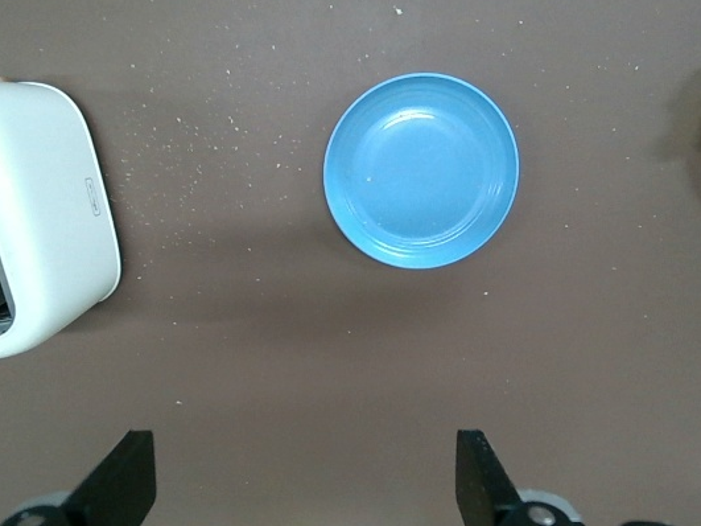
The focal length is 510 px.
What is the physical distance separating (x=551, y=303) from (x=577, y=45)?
275 millimetres

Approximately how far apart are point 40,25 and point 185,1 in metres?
0.15

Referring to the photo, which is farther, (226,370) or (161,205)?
(226,370)

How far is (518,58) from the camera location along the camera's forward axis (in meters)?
0.51

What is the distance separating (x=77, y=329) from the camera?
22.60 inches

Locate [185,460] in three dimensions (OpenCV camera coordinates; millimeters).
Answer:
(-202, 242, 627)

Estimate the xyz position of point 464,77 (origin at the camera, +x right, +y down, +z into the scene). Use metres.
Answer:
(0.115, -0.188, 0.514)

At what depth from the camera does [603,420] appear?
631 millimetres

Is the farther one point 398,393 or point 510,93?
point 398,393

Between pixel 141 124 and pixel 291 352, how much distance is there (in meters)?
0.29

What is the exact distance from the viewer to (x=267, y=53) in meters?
0.50

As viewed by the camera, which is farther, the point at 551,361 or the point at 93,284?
the point at 551,361

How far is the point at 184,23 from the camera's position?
0.49m

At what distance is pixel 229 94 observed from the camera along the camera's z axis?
0.51 meters

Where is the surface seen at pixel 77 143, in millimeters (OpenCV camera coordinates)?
(-260, -114, 475)

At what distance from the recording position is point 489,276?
0.57 meters

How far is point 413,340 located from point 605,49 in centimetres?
36.5

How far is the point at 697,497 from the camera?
66.6 centimetres

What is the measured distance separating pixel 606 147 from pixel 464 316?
23.6 cm

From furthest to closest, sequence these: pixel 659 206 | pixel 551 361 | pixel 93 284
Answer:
pixel 551 361 > pixel 659 206 > pixel 93 284

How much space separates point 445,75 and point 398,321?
0.27 metres

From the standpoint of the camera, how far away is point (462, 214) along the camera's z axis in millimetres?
544

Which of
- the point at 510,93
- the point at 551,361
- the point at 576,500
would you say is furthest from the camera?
the point at 576,500
